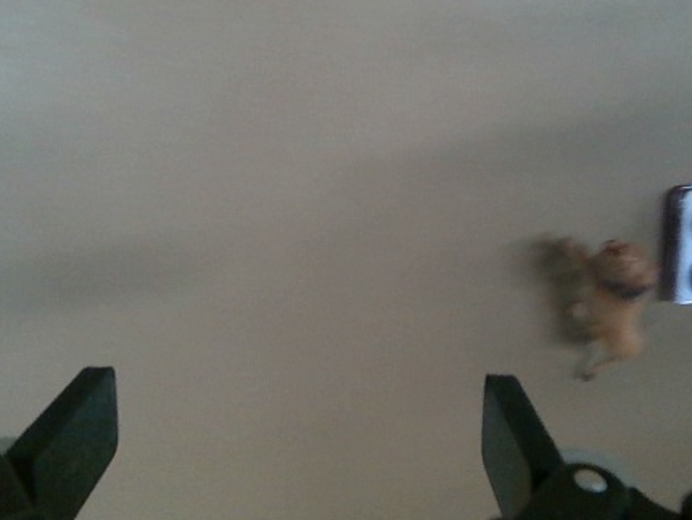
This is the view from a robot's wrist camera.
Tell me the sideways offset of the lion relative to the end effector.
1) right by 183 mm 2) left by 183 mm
1) right by 183 mm

